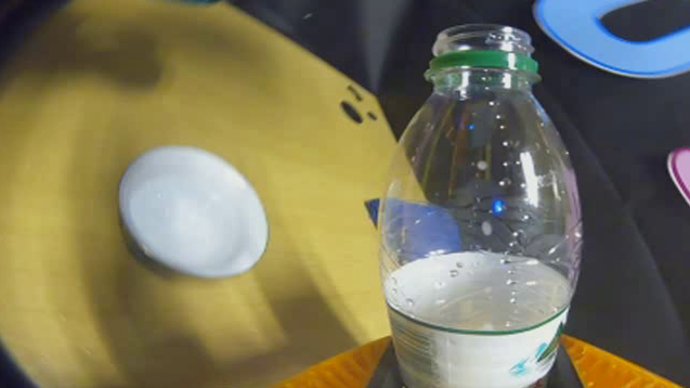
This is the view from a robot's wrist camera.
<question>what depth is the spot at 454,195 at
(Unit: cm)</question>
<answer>around 8.2 cm</answer>
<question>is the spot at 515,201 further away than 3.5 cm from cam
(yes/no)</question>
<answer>yes</answer>
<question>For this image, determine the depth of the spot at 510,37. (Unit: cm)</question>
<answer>around 8.1 cm</answer>
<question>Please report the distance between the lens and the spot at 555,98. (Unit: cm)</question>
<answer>around 38.1 cm</answer>
